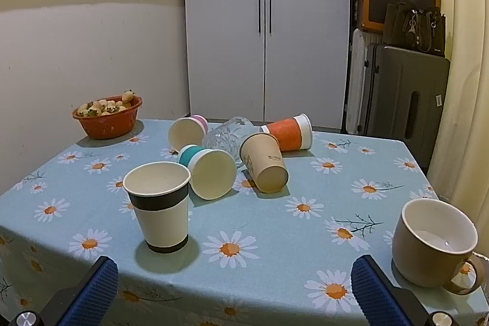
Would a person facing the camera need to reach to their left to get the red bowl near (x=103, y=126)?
no
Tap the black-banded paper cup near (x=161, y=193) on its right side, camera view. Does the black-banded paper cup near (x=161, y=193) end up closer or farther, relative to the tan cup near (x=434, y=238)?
farther
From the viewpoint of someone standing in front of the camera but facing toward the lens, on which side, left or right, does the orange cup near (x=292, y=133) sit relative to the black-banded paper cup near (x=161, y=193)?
left
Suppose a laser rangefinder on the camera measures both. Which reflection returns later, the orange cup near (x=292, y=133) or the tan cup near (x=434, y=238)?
the orange cup
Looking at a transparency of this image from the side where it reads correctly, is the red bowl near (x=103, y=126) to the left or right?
left
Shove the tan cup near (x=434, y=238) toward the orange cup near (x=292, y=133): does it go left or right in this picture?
left
